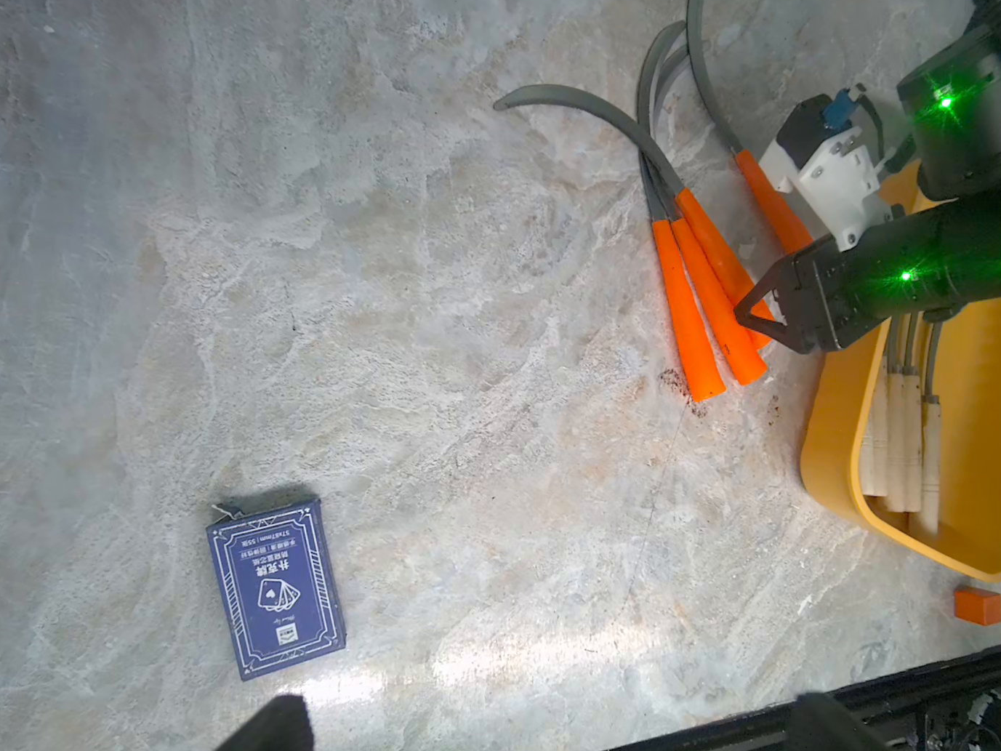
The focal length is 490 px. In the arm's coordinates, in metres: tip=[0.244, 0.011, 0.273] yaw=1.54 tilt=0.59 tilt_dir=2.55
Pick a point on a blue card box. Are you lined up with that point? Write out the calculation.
Blue card box: pixel (276, 586)
Going straight down, the gripper lands at: (422, 517)
Gap right in the picture: about -0.088 m
Gap up in the picture: about -0.033 m
Picture right, in the arm's axes = (cos(yaw), sin(yaw)) = (cos(1.54), sin(1.54)) = (0.031, 1.000)
Picture up, in the arm's axes = (-sin(yaw), cos(yaw)) = (-1.000, 0.031)
Move = gap right * picture right + gap up * picture up = -0.088 * (0.031, 1.000) + (-0.033) * (-1.000, 0.031) = (0.030, -0.089) m
Goal = tip + move = (0.244, 0.011) + (0.030, -0.089) = (0.274, -0.078) m
Length of the move = sqrt(0.030^2 + (-0.089)^2) = 0.094 m
Lined up (within 0.02 m)? 0.094 >= 0.02, so no
